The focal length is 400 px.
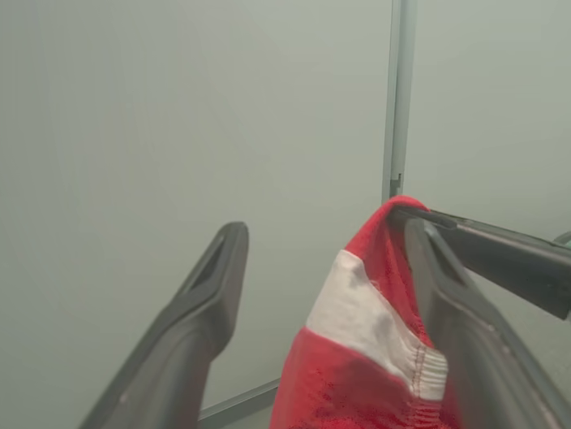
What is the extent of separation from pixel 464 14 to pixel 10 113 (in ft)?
3.095

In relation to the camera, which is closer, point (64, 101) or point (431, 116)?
point (64, 101)

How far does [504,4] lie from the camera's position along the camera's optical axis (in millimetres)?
969

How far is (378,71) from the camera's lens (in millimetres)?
837

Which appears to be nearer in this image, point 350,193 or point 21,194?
point 21,194

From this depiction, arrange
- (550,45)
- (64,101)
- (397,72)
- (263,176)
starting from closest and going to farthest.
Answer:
(64,101) < (263,176) < (397,72) < (550,45)

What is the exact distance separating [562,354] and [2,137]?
779 mm

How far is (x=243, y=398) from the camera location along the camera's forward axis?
860 millimetres

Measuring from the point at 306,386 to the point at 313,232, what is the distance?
2.335 ft

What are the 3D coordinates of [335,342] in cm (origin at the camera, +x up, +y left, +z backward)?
(-4.7, -1.9, -14.5)

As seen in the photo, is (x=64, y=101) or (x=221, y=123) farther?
(x=221, y=123)

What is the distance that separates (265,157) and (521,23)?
867 mm

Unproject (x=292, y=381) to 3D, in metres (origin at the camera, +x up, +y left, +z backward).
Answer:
(-0.062, -0.003, -0.148)

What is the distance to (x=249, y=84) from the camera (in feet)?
2.299

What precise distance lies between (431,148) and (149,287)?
72.3cm

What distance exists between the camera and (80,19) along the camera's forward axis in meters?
0.558

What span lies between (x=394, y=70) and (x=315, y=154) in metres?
0.274

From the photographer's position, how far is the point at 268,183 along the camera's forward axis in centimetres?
77.0

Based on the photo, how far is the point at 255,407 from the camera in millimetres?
931

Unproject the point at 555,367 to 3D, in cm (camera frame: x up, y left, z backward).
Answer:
(-19.0, -33.2, -44.7)

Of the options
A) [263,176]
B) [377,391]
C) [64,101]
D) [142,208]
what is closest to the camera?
[377,391]

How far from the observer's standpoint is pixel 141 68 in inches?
24.05

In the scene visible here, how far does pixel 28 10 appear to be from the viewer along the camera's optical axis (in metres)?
0.528
